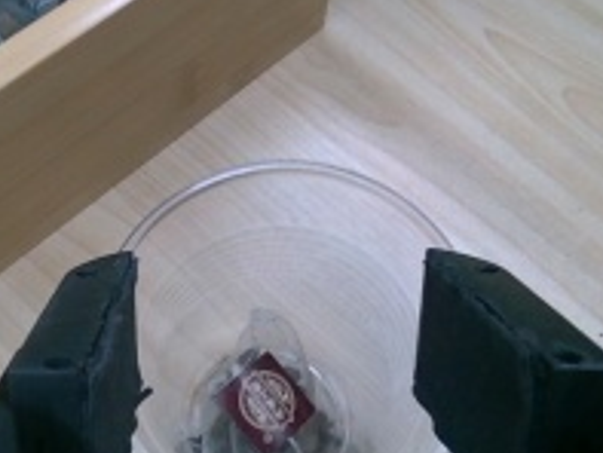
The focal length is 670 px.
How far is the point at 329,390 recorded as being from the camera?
209mm

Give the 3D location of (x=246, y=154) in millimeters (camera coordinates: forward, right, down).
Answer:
(247, -21, -26)

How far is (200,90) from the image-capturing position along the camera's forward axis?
0.235 meters

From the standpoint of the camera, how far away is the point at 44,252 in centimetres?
22.0

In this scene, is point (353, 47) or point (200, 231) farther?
point (353, 47)

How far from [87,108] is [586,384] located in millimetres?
161

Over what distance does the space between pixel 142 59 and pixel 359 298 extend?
0.103 meters

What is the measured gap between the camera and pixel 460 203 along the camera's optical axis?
244 mm

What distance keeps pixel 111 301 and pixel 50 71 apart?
107mm

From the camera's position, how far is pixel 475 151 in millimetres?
255

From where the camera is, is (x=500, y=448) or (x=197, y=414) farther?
(x=197, y=414)

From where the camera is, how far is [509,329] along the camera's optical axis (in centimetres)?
8.1

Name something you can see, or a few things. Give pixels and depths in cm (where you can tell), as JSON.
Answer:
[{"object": "clear cup", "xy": [286, 255]}, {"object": "tea bag", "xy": [258, 417], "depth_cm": 16.6}]

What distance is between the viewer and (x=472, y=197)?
246 millimetres

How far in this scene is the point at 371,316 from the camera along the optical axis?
221 mm

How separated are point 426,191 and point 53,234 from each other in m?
0.133

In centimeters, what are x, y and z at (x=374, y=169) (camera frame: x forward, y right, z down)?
(24.7, 2.6, -2.0)

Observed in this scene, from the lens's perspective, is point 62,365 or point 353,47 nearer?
point 62,365
